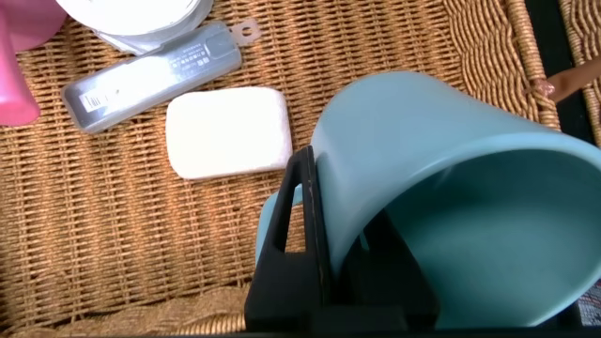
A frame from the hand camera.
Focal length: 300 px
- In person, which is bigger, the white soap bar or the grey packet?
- The grey packet.
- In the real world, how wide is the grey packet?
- 1.4 in.
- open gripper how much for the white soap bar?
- 2.3 in.
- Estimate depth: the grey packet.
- 8.5 in.
